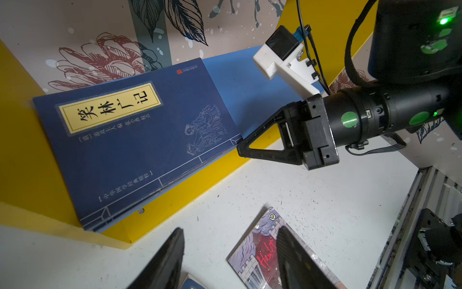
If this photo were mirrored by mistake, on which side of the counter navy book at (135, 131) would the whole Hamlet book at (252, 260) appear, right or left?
Left.
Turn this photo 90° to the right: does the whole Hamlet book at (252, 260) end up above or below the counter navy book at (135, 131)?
Below.
